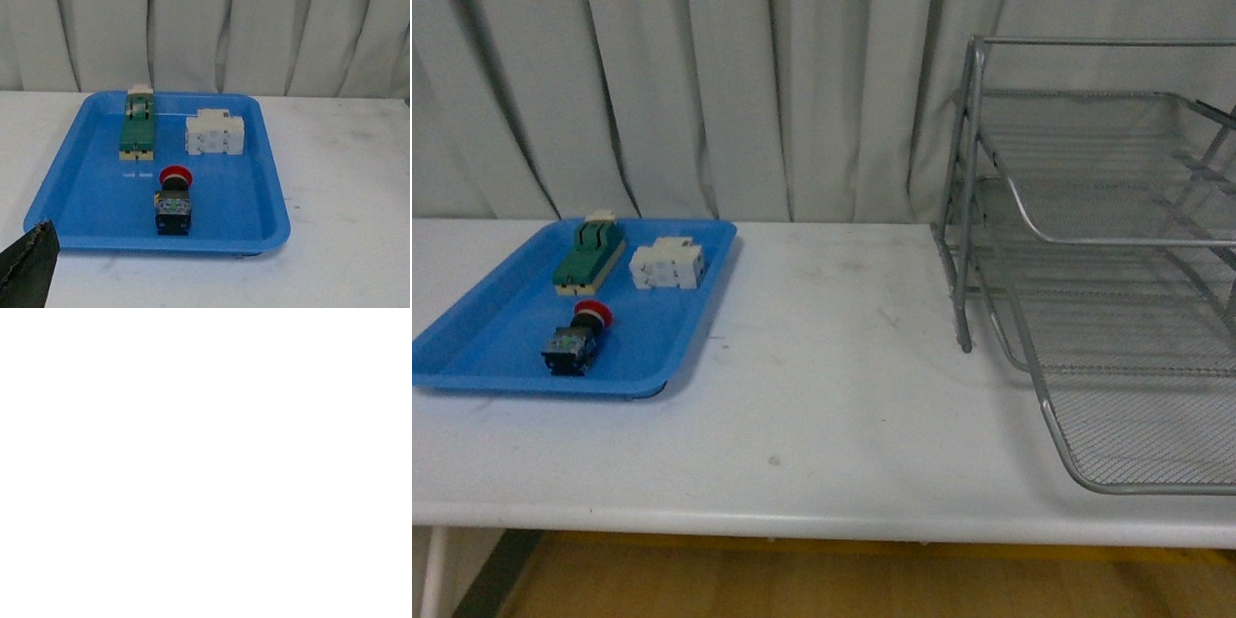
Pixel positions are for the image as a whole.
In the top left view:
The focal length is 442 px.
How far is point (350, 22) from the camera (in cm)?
67.9
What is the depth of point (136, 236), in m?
0.460
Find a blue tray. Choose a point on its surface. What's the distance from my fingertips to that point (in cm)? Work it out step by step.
Where the fingertips would meet: at (226, 228), depth ≈ 10.2 cm
Blue tray: at (84, 184), depth ≈ 53.5 cm
Ahead = object depth - fingertip depth = 53.5 - 10.2 = 43.3 cm
Right of the fingertips ≈ -13.5 cm
Down from the fingertips ≈ 3.9 cm
Straight-line distance = √(ahead² + right² + down²) = √(43.3² + (-13.5)² + 3.9²) = 45.5 cm
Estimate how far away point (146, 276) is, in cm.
41.7
